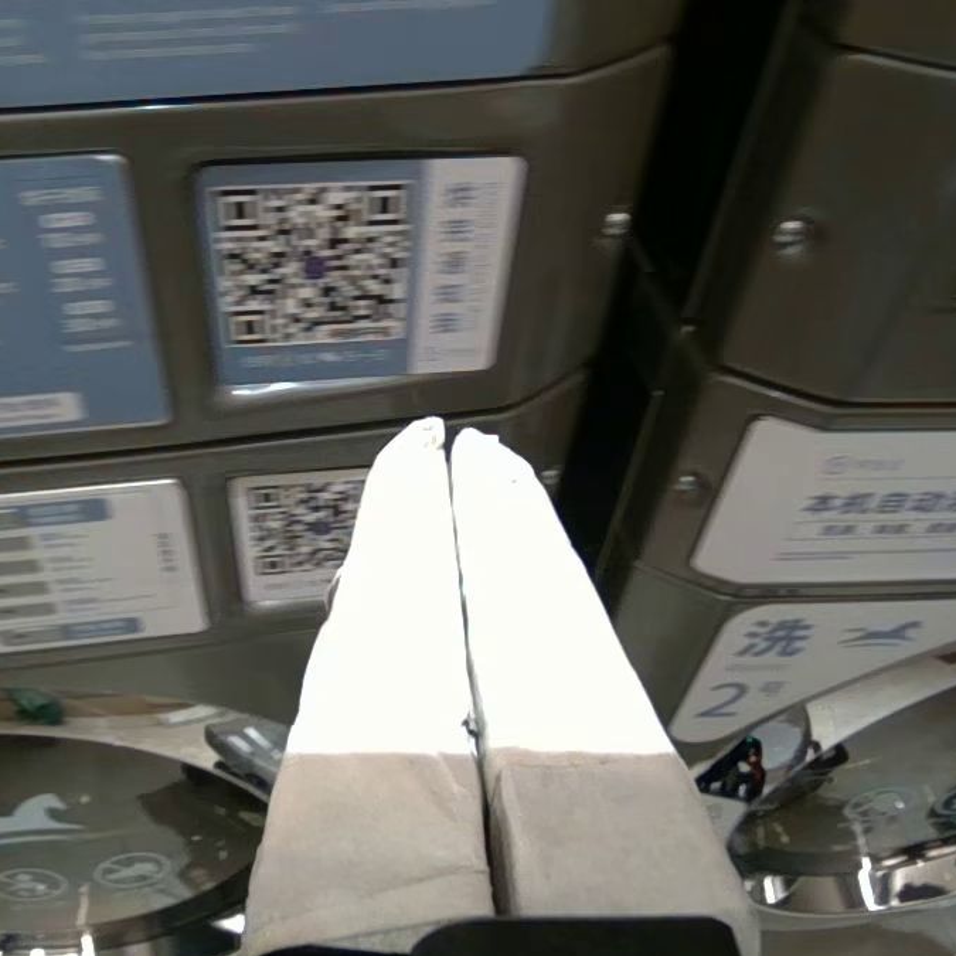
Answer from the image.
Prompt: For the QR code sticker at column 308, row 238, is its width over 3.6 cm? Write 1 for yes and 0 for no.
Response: 1

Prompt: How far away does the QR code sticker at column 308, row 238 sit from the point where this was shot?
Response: About 12 in.

